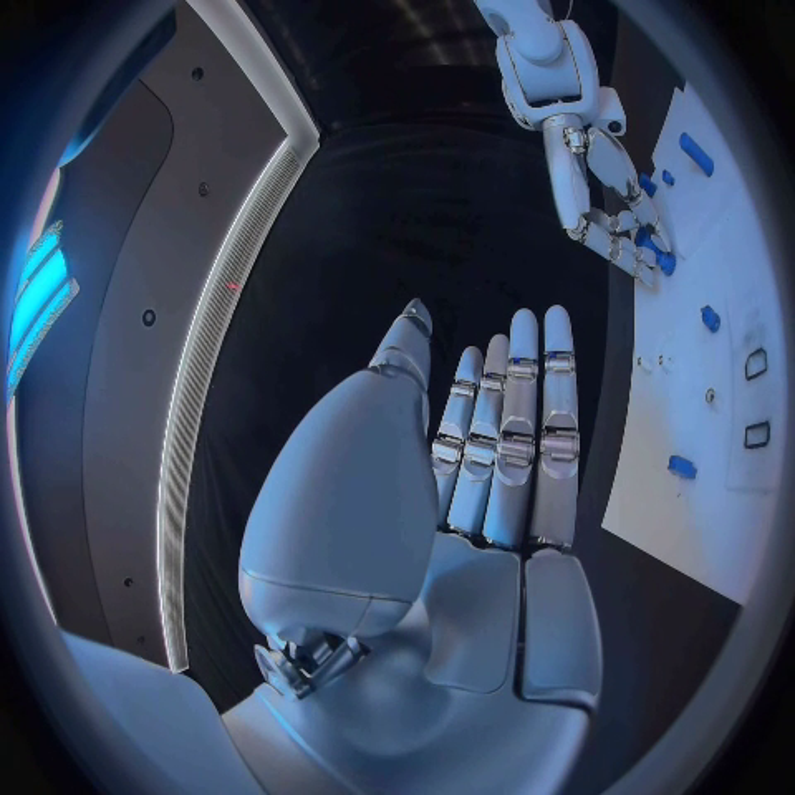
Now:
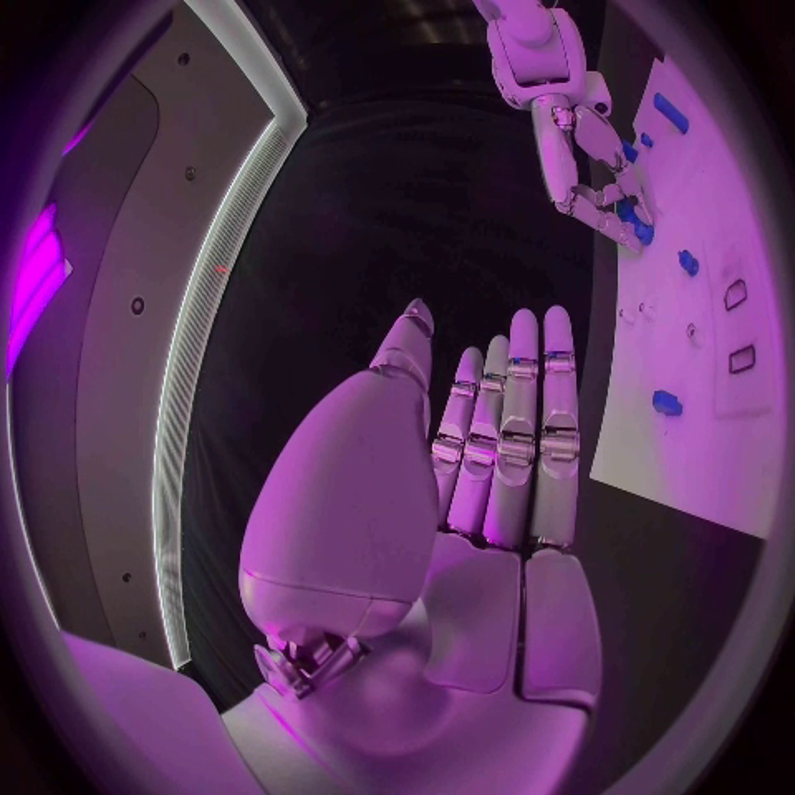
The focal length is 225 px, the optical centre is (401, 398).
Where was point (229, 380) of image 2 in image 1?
[238, 396]
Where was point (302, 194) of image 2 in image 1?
[313, 213]
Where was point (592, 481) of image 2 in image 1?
[603, 530]
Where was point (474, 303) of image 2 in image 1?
[485, 332]
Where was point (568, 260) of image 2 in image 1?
[581, 286]
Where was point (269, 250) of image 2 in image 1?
[279, 269]
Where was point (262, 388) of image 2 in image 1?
[270, 408]
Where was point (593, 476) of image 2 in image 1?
[605, 526]
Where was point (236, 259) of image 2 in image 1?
[247, 275]
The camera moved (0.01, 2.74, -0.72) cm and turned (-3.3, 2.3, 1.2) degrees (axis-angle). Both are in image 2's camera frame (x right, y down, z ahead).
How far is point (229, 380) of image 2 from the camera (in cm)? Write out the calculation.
Match in image 1: (238, 396)
Lens distortion: too large to triangulate
Depth by eye ≈ 83.1 cm
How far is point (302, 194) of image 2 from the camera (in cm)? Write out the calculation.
Match in image 1: (313, 213)
Lens distortion: too large to triangulate
Depth by eye ≈ 84.9 cm
